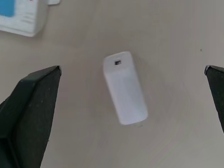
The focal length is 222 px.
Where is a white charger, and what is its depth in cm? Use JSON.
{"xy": [124, 96], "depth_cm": 16.9}
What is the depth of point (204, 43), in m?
0.17
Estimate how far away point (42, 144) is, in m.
0.08
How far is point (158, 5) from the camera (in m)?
0.16
